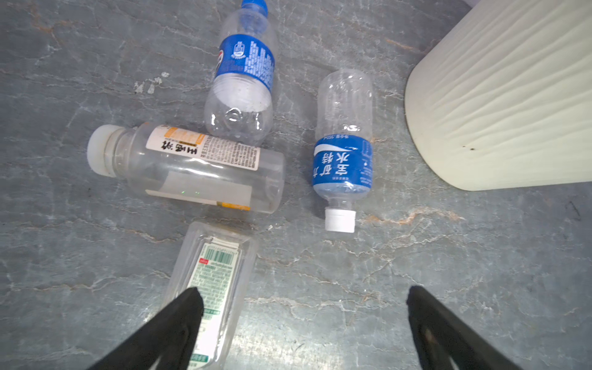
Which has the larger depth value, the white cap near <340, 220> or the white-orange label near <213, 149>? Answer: the white cap
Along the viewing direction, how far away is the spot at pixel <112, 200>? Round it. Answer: roughly 19 centimeters
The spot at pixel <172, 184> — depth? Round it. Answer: roughly 17 centimeters
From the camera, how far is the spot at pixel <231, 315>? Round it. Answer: roughly 15 centimeters
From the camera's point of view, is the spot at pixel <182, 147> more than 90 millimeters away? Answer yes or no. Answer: yes
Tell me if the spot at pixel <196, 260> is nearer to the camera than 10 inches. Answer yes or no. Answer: yes
